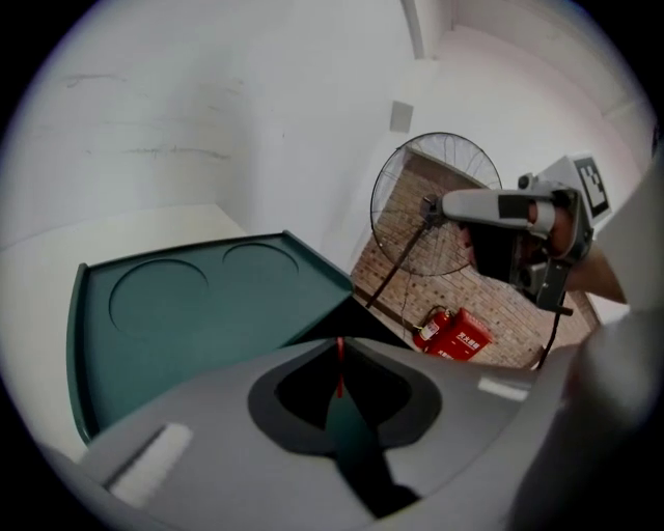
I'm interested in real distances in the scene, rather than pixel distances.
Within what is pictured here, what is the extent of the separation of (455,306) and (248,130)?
170.3 cm

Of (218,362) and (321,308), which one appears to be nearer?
(218,362)

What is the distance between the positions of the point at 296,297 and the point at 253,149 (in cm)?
47.8

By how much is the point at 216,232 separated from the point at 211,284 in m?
0.239

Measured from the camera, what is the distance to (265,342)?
9.5 centimetres

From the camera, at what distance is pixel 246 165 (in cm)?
38.6

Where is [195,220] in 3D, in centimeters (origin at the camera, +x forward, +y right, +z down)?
(28.1, -31.3, -10.0)

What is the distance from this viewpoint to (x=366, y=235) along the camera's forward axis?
133.1cm

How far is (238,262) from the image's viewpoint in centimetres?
14.4

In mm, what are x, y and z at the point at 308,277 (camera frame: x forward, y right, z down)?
(177, -28, 16)

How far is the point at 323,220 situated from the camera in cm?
92.8

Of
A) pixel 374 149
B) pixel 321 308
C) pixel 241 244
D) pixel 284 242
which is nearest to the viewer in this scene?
pixel 321 308

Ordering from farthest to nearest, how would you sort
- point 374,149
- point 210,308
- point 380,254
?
point 380,254 → point 374,149 → point 210,308

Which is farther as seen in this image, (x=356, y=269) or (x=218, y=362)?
(x=356, y=269)

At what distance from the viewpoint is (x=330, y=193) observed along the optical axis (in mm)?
828

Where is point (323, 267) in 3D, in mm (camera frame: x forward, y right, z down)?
(199, -13, 4)

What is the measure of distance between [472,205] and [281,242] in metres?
0.219

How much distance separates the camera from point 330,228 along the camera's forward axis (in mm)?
1055

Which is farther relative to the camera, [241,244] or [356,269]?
[356,269]

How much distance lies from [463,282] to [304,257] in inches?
56.14

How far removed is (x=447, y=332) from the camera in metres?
1.009

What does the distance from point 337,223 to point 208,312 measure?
107.3 centimetres

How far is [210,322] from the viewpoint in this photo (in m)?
0.087
